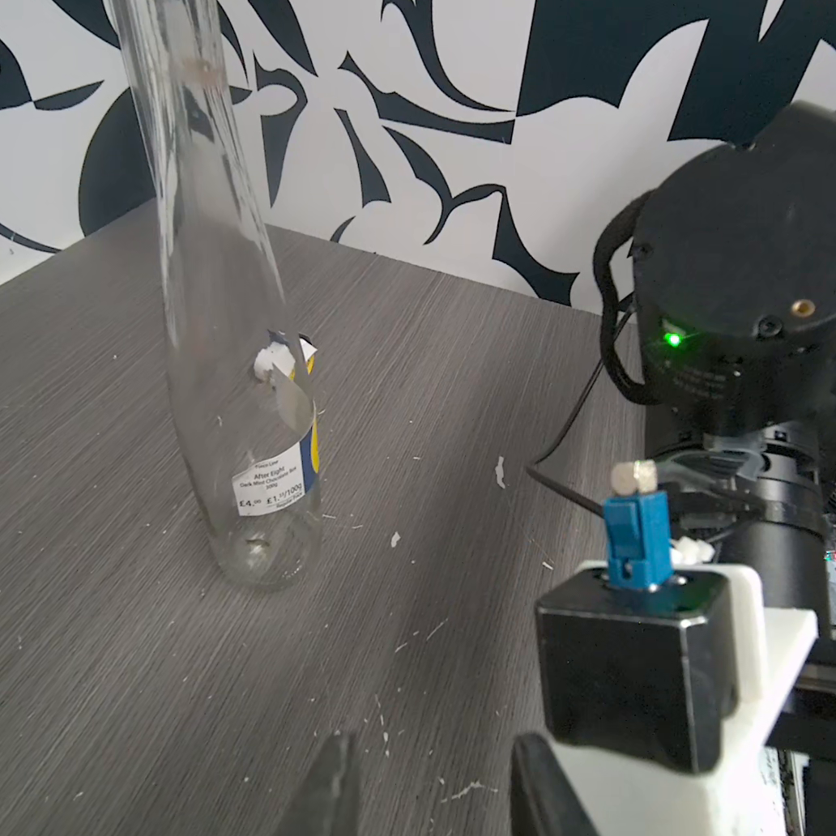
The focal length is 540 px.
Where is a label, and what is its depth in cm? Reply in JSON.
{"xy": [279, 478], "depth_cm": 29.8}
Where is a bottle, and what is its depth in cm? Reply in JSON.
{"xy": [241, 384], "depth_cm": 26.3}
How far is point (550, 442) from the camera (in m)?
0.496
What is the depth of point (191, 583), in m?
0.368
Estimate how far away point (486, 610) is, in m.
0.377
